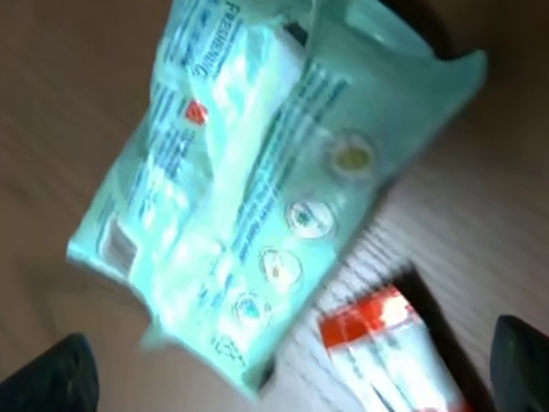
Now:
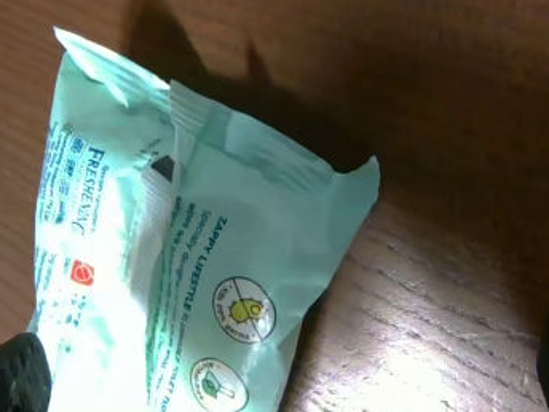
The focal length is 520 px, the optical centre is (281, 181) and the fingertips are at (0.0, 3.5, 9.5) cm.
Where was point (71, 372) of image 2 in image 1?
[169, 195]
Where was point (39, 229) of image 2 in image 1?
[161, 67]
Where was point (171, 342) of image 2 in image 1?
[271, 179]
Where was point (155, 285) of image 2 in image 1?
[266, 130]
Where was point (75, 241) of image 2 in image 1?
[196, 83]
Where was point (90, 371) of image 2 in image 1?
[187, 195]
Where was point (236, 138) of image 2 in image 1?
[356, 15]
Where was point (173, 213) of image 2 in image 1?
[302, 71]
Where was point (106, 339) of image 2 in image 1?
[206, 172]
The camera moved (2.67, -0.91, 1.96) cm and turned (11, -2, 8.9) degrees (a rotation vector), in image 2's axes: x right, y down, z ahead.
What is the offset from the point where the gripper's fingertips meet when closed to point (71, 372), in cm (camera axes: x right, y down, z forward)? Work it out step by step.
Same point in image 1: (169, 195)
Lens distortion: small
Without the rotation = (169, 195) rotated by (-11, 2, -8.9) degrees = (197, 312)
Parallax in x = 197 − 71 = 126 px
Pixels from centre = 197 − 281 = -84 px
Depth = (focal length × move right − pixels from centre × move ahead) ÷ parallax = (520 × 2.67 − (-84) × 1.96) ÷ 126 = (1388.4 − (-164.64)) ÷ 126 = 1553.04 ÷ 126 = 12.3 cm
Right of the camera = (x − centre x) × depth ÷ focal length = (71 − 281) × 12.3 ÷ 520 = -5.0 cm
Down from the camera = (y − centre y) × depth ÷ focal length = (372 − 181) × 12.3 ÷ 520 = 4.5 cm
Offset = (right, down, depth) − fingertips = (-5.0, 4.5, 12.3) − (0.0, 3.5, 9.5) = (-5.0, 1.0, 2.8) cm
Would closing now pinch that exact spot? no
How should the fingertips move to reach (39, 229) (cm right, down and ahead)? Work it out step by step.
Same point in image 1: (161, 67)
Lens distortion: small
Without the rotation = (161, 67) rotated by (-11, 2, -8.9) degrees = (174, 187)
Parallax in x = 174 − 39 = 135 px
Pixels from centre = 174 − 281 = -107 px
Depth = (focal length × move right − pixels from centre × move ahead) ÷ parallax = (520 × 2.67 − (-107) × 1.96) ÷ 135 = (1388.4 − (-209.72)) ÷ 135 = 1598.12 ÷ 135 = 11.8 cm
Right of the camera = (x − centre x) × depth ÷ focal length = (39 − 281) × 11.8 ÷ 520 = -5.5 cm
Down from the camera = (y − centre y) × depth ÷ focal length = (229 − 181) × 11.8 ÷ 520 = 1.1 cm
Offset = (right, down, depth) − fingertips = (-5.5, 1.1, 11.8) − (0.0, 3.5, 9.5) = (-5.5, -2.4, 2.3) cm
Would closing now pinch that exact spot? no
